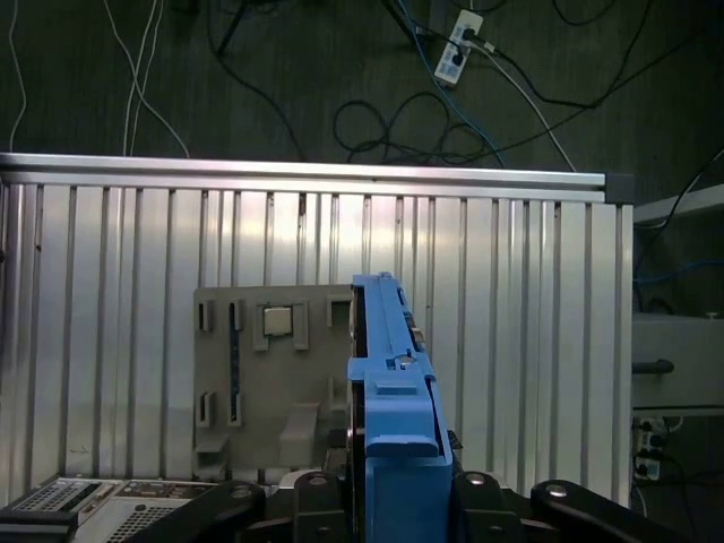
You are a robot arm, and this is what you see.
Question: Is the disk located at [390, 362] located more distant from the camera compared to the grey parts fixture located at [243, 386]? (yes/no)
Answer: no

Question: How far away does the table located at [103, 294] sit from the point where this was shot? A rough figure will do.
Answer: 54 centimeters

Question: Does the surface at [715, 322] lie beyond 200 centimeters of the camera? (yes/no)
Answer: no

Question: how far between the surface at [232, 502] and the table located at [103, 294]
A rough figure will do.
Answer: 52 centimeters

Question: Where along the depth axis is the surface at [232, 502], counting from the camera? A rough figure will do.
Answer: 10 centimeters

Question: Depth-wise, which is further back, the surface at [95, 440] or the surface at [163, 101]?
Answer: the surface at [163, 101]

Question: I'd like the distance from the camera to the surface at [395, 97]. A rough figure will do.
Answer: 142 centimeters

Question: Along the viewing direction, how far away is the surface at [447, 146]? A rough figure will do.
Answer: 142 centimeters

